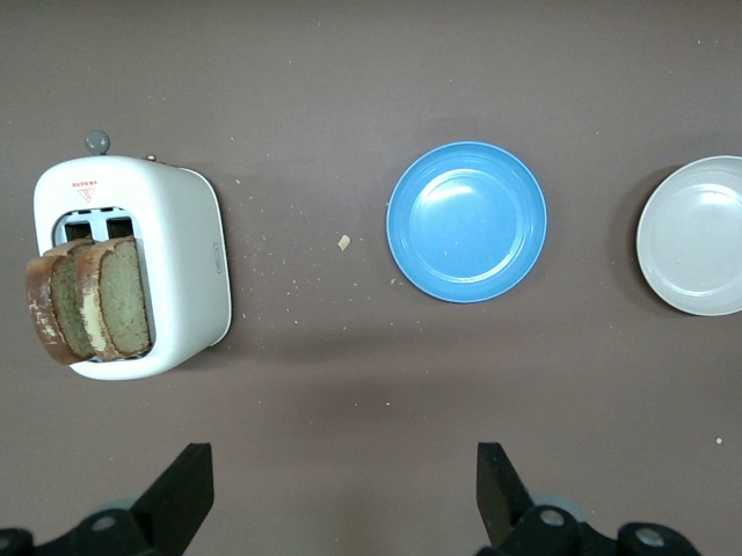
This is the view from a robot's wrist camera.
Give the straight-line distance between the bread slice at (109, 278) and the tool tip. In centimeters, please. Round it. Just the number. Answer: 32
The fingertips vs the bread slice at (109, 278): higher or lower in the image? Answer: lower
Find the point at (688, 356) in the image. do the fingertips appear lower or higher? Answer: lower
